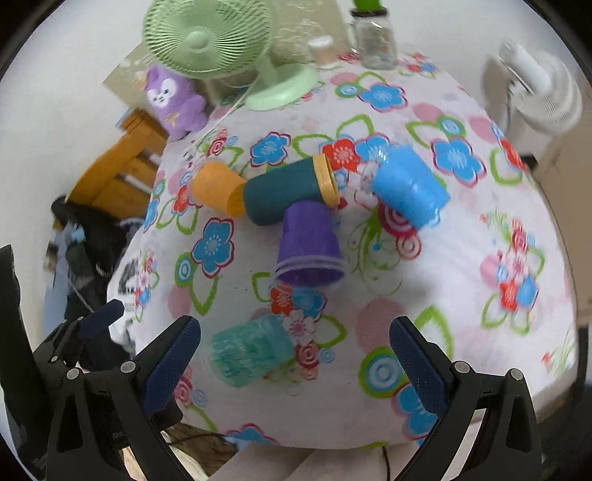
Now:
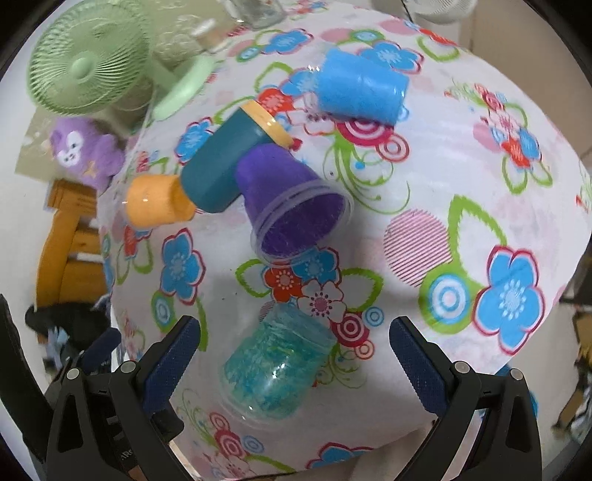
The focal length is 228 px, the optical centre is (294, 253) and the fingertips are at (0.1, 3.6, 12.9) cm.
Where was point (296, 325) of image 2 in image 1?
[272, 334]
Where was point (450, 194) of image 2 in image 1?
[429, 302]
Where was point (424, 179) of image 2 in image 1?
[416, 283]
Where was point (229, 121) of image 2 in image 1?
[300, 164]
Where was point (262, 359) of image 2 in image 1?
[241, 344]
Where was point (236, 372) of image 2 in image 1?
[220, 343]
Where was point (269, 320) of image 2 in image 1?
[257, 323]
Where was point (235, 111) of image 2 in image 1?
[308, 156]
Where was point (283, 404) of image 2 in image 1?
[238, 378]
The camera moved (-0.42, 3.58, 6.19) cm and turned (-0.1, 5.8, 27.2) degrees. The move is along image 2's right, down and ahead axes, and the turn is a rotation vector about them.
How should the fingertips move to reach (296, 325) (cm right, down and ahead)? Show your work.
In image 1: (272, 334)
Lens distortion: too large to triangulate
Depth ≈ 13.9 cm
Right of the camera ≈ 0.2 cm
Down from the camera ≈ 4.6 cm
From the fingertips = (right, down, depth) - fingertips = (0.2, 4.6, 13.9) - (0.1, 3.6, 12.9) = (0.1, 1.0, 1.0) cm
Between the fingers? maybe
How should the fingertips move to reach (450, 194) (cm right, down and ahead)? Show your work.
In image 1: (429, 302)
Lens distortion: too large to triangulate
Depth ≈ 15.3 cm
Right of the camera ≈ 13.0 cm
Down from the camera ≈ -4.9 cm
From the fingertips = (right, down, depth) - fingertips = (13.0, -4.9, 15.3) - (0.1, 3.6, 12.9) = (12.9, -8.5, 2.4) cm
Between the fingers? no
